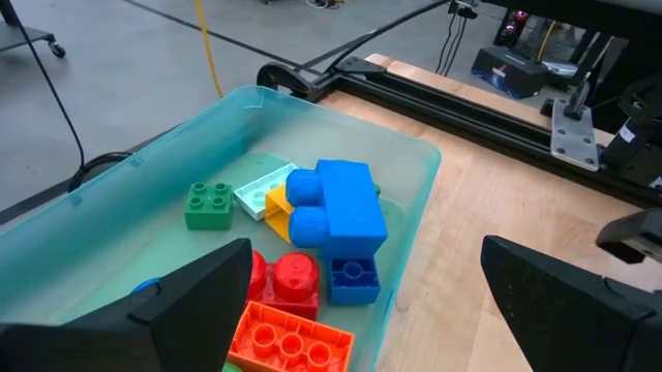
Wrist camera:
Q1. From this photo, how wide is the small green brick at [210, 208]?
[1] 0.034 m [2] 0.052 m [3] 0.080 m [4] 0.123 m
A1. [1] 0.034 m

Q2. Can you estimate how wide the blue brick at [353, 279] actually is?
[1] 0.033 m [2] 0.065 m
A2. [1] 0.033 m

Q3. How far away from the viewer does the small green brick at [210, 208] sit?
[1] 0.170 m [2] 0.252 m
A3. [2] 0.252 m

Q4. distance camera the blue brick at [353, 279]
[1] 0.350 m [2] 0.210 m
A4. [2] 0.210 m

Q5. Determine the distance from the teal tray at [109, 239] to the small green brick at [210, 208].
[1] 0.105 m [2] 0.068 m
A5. [2] 0.068 m

